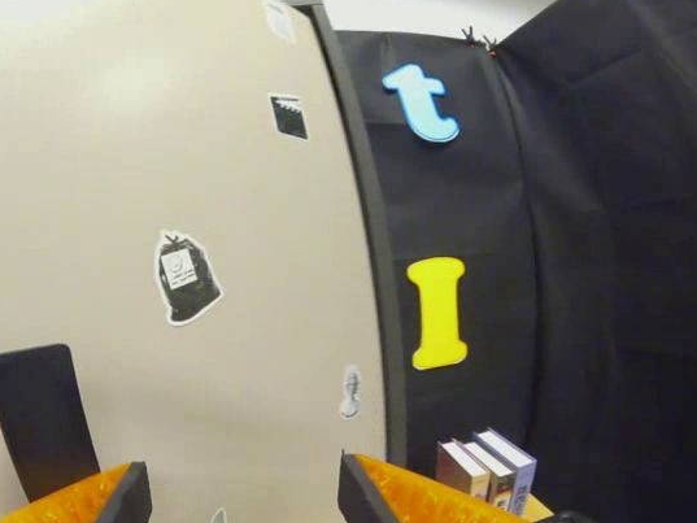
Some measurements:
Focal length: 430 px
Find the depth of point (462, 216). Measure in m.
1.165 m.
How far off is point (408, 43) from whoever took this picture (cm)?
121.5 cm.
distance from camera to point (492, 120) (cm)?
125.1 cm.
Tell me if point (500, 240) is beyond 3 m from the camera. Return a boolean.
False
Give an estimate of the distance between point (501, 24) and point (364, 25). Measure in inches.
25.7 in.
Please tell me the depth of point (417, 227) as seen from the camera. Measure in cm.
111.7 cm.
